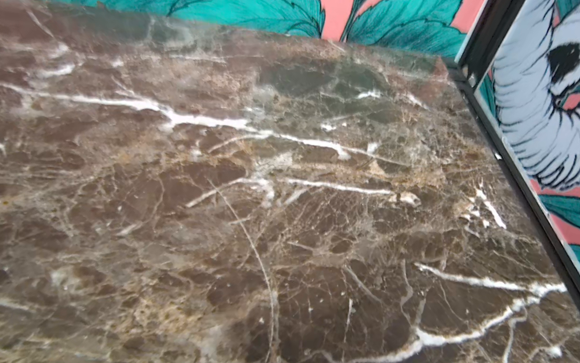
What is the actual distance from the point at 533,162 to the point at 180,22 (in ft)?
1.327

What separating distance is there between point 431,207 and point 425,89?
0.158 m

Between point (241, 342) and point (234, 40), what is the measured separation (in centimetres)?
28.2

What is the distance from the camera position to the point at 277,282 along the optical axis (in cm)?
18.8

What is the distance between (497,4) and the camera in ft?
1.234

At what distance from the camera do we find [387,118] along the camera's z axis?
0.984ft

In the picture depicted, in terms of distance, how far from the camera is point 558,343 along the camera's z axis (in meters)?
0.167

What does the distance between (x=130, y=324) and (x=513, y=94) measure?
0.443 m

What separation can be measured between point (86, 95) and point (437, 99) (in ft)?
1.021

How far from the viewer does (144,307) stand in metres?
0.177

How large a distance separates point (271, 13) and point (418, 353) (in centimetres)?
37.6

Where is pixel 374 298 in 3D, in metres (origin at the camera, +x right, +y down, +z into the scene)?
(0.053, 0.068, 0.184)

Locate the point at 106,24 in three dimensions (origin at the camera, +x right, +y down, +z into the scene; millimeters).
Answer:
(-160, -129, 344)

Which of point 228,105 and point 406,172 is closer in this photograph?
point 406,172

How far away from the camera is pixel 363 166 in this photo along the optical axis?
0.839 feet

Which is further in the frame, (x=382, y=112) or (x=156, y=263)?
(x=382, y=112)

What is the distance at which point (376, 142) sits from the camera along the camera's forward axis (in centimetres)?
27.6

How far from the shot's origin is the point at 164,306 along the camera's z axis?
7.00 inches

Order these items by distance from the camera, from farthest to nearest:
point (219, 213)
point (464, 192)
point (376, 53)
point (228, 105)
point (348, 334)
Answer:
point (376, 53)
point (228, 105)
point (464, 192)
point (219, 213)
point (348, 334)

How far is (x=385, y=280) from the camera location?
192 millimetres

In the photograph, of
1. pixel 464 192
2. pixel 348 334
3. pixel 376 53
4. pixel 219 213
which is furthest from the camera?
pixel 376 53

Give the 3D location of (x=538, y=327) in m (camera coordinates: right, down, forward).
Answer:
(0.164, 0.089, 0.174)

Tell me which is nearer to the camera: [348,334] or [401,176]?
[348,334]
